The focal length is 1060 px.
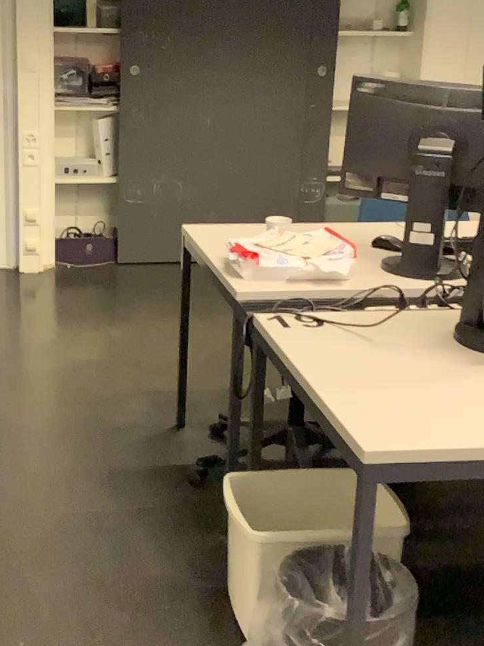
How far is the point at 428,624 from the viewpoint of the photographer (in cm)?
272

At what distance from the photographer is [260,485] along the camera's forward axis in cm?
276

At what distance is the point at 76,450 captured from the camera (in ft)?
11.7

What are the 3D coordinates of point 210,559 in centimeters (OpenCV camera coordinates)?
(-9, 66, 296)

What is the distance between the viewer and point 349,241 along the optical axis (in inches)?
126

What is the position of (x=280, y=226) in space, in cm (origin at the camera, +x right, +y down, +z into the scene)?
(12, -31, 337)

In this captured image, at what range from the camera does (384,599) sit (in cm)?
229

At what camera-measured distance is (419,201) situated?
10.4 ft

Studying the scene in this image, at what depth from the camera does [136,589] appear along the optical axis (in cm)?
278

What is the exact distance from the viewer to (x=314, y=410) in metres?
2.15

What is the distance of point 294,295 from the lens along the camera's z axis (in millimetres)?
2797
